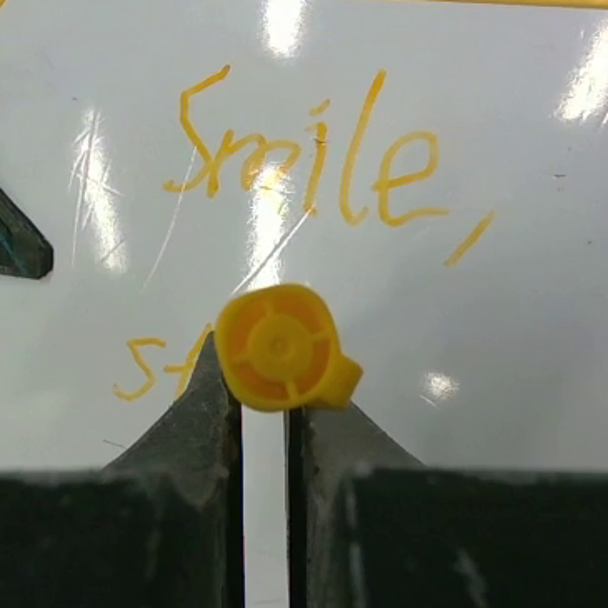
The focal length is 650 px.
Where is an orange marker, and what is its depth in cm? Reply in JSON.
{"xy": [277, 347], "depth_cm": 9.2}
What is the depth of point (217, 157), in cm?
21.8
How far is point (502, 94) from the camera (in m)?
0.183
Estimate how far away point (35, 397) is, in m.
0.261
